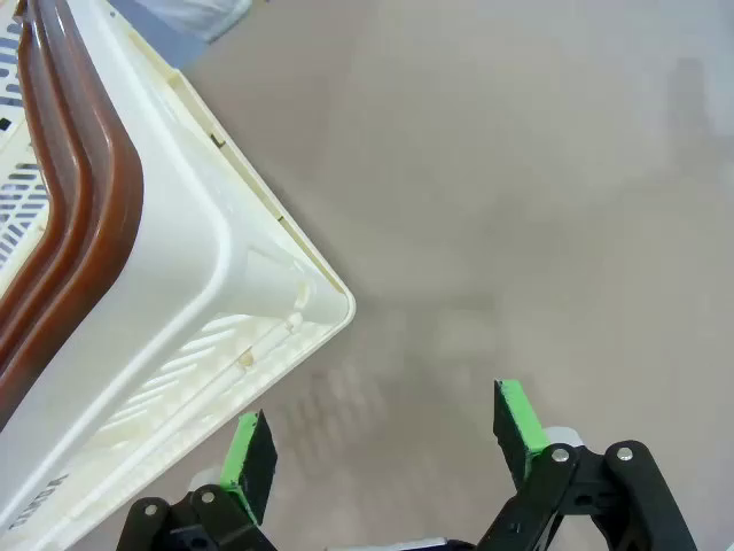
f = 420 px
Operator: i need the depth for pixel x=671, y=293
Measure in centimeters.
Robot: 23
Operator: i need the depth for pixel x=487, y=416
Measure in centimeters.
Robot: 23
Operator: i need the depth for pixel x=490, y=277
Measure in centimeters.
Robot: 25
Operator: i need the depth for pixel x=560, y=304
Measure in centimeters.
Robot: 24
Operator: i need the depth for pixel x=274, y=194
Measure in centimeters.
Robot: 26
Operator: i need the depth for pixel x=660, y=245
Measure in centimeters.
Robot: 24
